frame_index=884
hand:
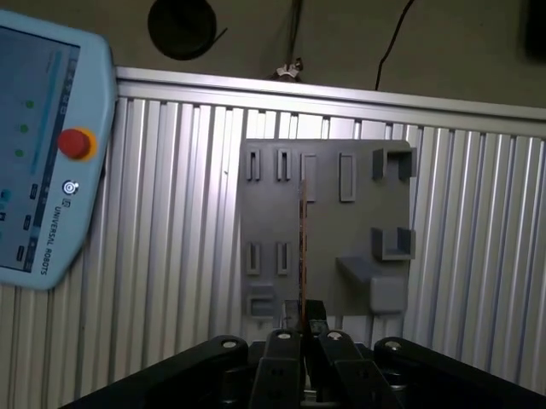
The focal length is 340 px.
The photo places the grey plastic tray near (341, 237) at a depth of 41.0 cm.
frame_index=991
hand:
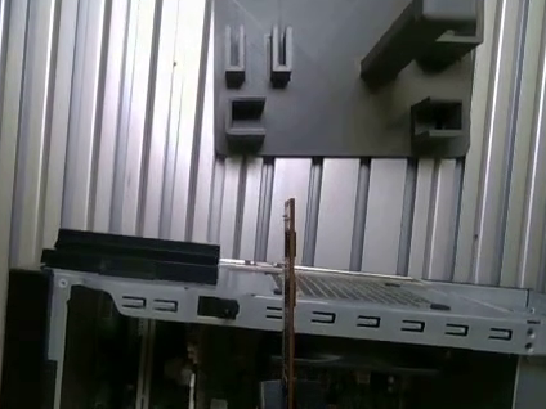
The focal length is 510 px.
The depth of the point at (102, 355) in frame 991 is 38.2 cm.
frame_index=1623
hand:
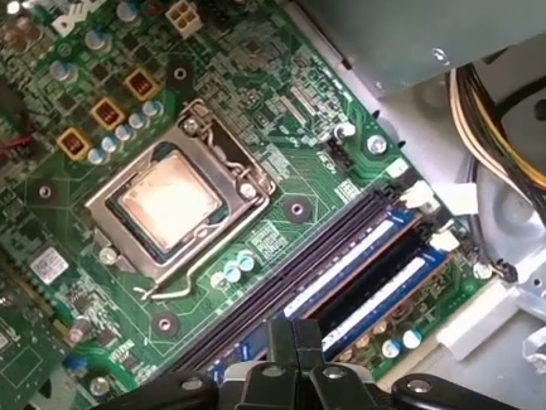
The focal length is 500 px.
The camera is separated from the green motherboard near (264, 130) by 20.8 cm.
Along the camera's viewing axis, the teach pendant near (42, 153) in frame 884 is 37.4 cm out.
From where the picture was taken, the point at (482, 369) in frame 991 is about 30.1 cm away.
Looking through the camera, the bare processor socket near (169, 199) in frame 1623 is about 20.3 cm away.
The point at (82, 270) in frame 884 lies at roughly 41.0 cm from the camera.
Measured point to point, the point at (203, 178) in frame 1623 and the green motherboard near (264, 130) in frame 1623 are 3.2 cm apart.
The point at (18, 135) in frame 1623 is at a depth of 20.0 cm.
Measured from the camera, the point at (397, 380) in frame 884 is 11.2 cm away.
